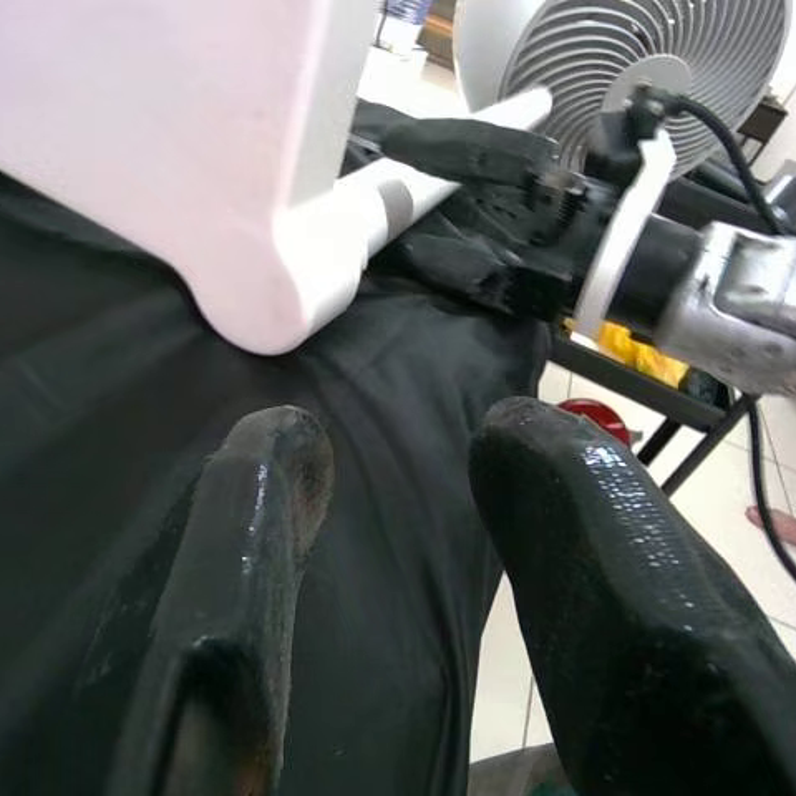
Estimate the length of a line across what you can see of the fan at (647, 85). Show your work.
Physical size ≈ 25.5 cm
Edge pixels: (461, 85), (766, 85)
Size in pixels = 766 − 461 = 305 px
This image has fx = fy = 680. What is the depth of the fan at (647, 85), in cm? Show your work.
Depth = focal length × physical size / size in pixels = 680 × 25.5 / 305 = 56.9 cm
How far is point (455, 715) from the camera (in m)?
0.166
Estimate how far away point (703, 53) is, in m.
0.549
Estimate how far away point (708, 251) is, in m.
0.273
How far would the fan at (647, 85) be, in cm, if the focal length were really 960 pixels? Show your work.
Depth = focal length × physical size / size in pixels = 960 × 25.5 / 305 = 80.3 cm
